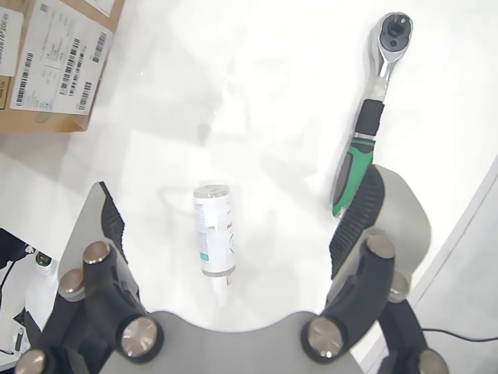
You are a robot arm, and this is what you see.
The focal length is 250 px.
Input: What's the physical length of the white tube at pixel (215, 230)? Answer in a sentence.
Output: At full length, the white tube at pixel (215, 230) measures close to 14.0 cm.
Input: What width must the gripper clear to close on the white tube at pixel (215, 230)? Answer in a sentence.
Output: A grasp on the white tube at pixel (215, 230) requires a jaw opening of about 3.9 cm.
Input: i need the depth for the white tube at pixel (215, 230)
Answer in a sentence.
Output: Looking through the camera, the white tube at pixel (215, 230) is about 26.6 cm away.
